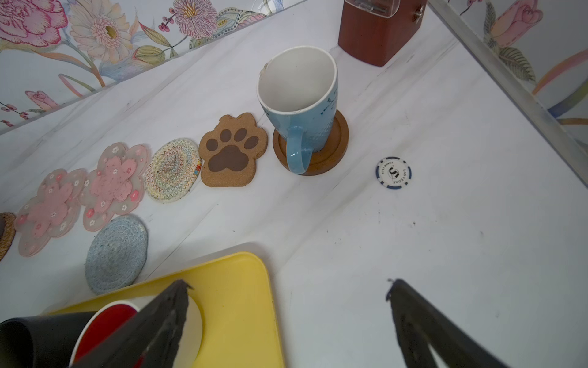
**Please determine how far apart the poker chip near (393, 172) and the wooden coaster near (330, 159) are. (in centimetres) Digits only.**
7.9

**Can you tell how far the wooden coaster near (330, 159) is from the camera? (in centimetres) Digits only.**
27.4

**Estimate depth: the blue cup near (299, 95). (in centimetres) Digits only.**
26.0

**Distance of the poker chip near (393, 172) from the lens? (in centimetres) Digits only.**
25.7

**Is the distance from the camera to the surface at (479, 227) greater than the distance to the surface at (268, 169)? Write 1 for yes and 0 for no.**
0

